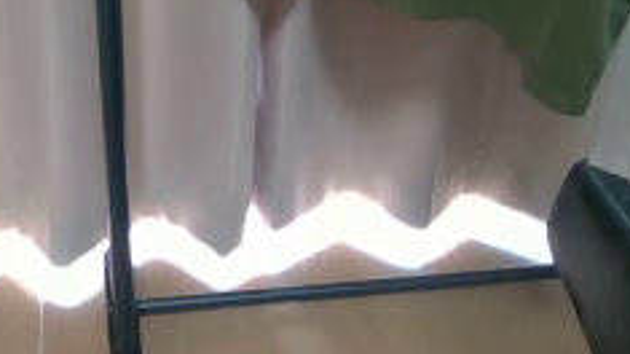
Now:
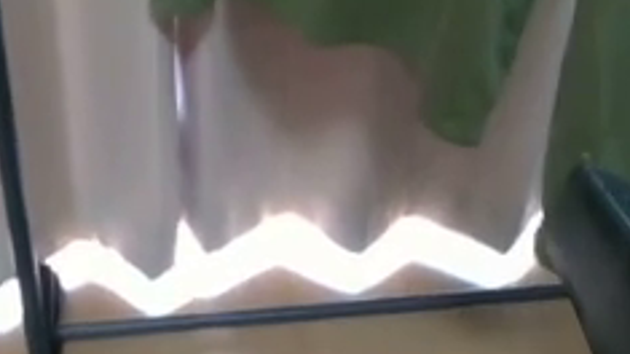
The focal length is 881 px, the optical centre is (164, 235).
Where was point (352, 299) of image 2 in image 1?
[411, 274]
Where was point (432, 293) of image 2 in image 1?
[488, 269]
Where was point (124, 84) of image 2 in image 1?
[206, 62]
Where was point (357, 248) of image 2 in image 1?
[420, 224]
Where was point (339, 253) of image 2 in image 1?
[401, 229]
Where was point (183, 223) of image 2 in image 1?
[253, 200]
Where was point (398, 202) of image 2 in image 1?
[458, 180]
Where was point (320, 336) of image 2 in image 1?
[388, 310]
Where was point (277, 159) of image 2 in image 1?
[347, 137]
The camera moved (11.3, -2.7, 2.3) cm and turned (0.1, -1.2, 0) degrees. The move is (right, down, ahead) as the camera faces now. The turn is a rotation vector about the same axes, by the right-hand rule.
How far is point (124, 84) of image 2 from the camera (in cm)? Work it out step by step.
Same point in image 1: (206, 62)
Lens distortion: small
Without the rotation = (206, 62) rotated by (-0.1, 1.2, 0) degrees = (224, 63)
Disparity in x = 224 - 124 = 100 px
Pixels from centre = 224 - 164 = 60 px
Depth = (focal length × move right - pixels from centre × move ahead) / disparity = (881 × 11.3 - 60 × 2.3) / 100 = (9955.3 - 138) / 100 = 9817.3 / 100 = 98.2 cm
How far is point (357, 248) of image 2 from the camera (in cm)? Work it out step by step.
Same point in image 1: (420, 224)
Lens distortion: small
Without the rotation = (420, 224) rotated by (-0.1, 1.2, 0) degrees = (440, 225)
Disparity in x = 440 - 357 = 83 px
Pixels from centre = 440 - 164 = 276 px
Depth = (focal length × move right - pixels from centre × move ahead) / disparity = (881 × 11.3 - 276 × 2.3) / 83 = (9955.3 - 634.8) / 83 = 9320.5 / 83 = 112.3 cm
